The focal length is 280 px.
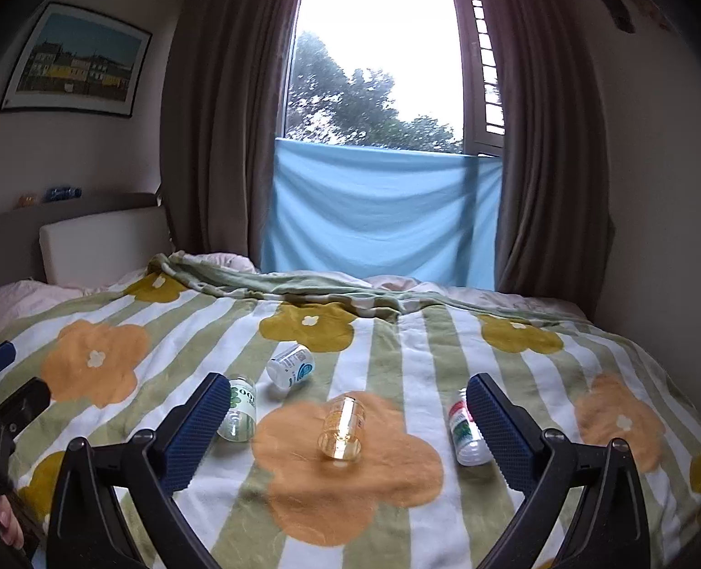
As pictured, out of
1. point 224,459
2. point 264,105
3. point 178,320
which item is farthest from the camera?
point 264,105

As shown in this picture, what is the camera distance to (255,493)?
0.861 feet

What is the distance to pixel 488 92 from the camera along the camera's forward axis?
3.376 feet

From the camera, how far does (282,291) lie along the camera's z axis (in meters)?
0.86

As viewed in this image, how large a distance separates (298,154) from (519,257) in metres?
1.09

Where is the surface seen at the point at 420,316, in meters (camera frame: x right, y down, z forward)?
(0.192, 0.087, 0.746)

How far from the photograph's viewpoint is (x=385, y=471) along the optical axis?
317mm

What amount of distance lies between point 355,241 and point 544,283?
913 millimetres

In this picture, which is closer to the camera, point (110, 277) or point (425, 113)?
point (110, 277)

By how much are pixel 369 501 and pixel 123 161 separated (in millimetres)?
1478

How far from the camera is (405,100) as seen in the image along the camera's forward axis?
1.12m

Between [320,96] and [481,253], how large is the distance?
1.09 meters

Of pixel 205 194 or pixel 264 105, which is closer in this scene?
pixel 264 105

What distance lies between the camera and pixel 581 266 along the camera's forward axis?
38.90 inches

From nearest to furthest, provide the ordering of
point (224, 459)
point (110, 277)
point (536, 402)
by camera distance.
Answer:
point (224, 459) → point (536, 402) → point (110, 277)

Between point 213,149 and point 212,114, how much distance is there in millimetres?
193

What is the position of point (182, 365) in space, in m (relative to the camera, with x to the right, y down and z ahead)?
(-0.359, 0.169, 0.502)

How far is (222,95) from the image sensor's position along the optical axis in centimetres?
91.6

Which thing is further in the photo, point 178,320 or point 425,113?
point 425,113

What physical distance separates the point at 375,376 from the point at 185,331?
18.50 inches

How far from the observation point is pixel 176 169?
1057mm

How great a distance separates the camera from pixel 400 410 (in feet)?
1.46

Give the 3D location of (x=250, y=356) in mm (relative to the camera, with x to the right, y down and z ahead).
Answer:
(-217, 156, 567)
